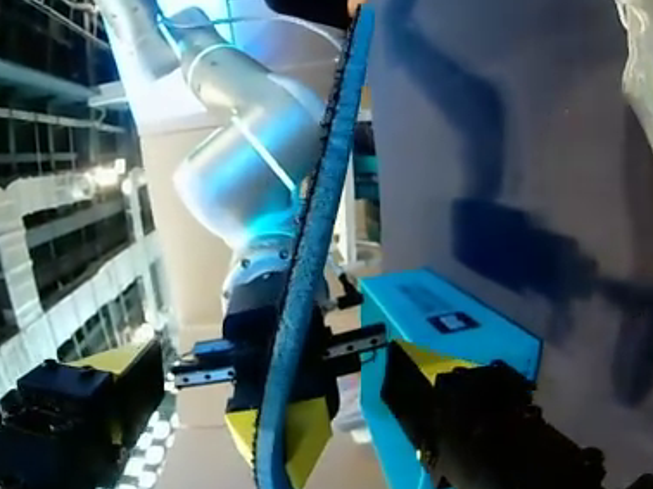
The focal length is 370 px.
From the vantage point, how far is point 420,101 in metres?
0.62

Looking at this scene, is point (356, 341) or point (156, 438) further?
point (156, 438)

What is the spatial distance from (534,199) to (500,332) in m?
0.16

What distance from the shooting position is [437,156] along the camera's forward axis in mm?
597

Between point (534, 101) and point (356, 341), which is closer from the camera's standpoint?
point (356, 341)

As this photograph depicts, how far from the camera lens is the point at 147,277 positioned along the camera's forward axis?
5.99 meters

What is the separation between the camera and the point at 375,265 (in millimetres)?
1916

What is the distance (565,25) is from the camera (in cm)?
24.3

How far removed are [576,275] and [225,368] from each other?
1.075 ft

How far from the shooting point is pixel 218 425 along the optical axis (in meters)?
2.23

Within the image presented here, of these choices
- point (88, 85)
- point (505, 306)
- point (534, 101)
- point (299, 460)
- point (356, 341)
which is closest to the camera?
point (299, 460)

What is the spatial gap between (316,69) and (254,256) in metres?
2.03

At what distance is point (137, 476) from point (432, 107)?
19.028 feet

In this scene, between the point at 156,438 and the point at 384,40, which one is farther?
the point at 156,438

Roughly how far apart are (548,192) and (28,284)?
4982 millimetres

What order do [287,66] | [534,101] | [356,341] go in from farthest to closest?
1. [287,66]
2. [534,101]
3. [356,341]

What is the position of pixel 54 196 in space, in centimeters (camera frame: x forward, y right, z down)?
(399.4, -372.6, -58.6)

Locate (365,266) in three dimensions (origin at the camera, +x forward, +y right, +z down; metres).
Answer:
(1.909, 0.204, 0.119)

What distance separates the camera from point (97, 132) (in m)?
5.09

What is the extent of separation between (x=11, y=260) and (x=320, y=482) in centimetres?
405.5

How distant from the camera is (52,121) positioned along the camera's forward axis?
3.98 m

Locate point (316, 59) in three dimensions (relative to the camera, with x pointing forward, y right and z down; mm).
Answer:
(2016, -33, -1113)

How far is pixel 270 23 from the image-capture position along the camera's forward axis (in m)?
1.88
